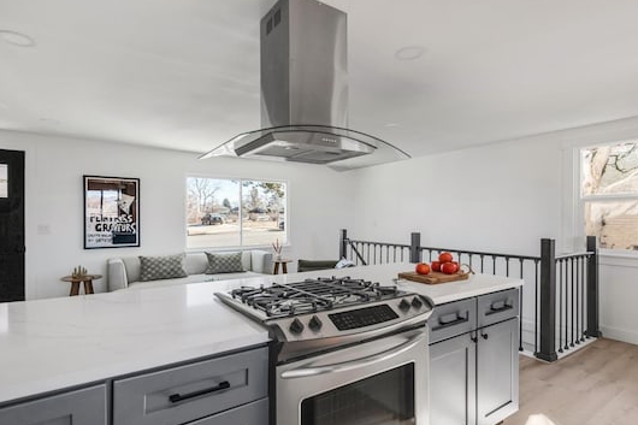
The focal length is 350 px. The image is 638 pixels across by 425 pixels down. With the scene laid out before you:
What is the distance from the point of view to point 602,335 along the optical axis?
165 inches

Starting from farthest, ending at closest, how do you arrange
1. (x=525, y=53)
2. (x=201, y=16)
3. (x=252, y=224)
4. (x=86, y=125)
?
(x=252, y=224), (x=86, y=125), (x=525, y=53), (x=201, y=16)

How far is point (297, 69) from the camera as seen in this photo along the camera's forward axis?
70.3 inches

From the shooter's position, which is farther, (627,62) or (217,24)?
(627,62)

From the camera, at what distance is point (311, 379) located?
1245 mm

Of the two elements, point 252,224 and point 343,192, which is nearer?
point 252,224

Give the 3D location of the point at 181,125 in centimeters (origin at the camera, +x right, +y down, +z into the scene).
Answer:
(-166, -103, 412)

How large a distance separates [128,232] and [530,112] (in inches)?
210

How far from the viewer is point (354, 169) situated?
744 cm

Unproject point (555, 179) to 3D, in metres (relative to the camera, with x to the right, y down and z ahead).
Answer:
(2.92, -0.40, 4.57)

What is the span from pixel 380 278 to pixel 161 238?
13.5 feet

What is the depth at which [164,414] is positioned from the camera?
999mm

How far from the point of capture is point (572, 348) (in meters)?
3.78

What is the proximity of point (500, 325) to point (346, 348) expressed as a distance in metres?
1.31

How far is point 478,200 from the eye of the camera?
5.36 metres

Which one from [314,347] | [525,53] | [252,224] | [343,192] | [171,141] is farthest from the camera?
[343,192]

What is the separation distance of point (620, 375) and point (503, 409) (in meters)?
1.74

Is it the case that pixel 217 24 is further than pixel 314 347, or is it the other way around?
pixel 217 24

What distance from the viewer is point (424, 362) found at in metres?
1.66

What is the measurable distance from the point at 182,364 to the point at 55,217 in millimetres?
4679

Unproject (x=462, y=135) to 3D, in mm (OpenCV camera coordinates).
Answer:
(1865, -1003, 4749)

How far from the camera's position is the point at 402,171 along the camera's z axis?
6.49 metres

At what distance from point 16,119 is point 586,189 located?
6.69m
